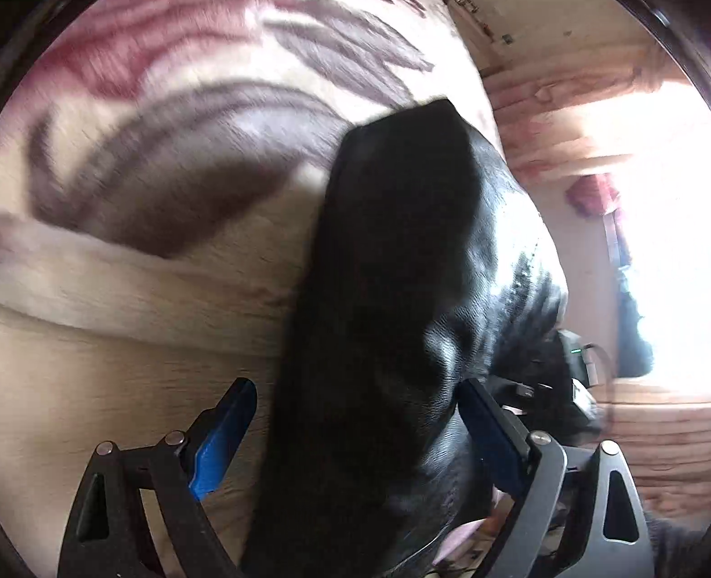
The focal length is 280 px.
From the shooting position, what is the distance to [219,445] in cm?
7.4

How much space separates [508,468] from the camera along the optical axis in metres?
0.064

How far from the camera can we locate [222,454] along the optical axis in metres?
0.076

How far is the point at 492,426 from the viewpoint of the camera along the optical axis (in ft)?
0.255

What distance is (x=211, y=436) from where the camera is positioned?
0.071 m

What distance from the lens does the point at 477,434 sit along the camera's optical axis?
0.288ft

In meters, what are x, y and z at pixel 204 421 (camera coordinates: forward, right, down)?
(0.077, -0.052, 0.044)

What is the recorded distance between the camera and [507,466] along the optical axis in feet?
0.211

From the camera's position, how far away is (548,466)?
51mm

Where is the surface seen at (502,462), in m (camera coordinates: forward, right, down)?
(0.068, 0.048, 0.055)

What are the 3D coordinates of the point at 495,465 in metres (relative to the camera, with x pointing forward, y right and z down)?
(0.072, 0.048, 0.059)

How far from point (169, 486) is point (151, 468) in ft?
0.034

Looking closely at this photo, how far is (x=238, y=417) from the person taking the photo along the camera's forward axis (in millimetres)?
93

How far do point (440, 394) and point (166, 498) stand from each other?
3.96 inches
